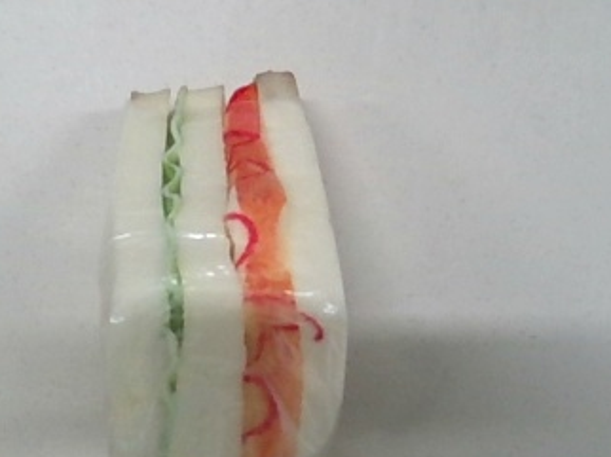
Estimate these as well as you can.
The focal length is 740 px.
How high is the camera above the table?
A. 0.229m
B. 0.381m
A
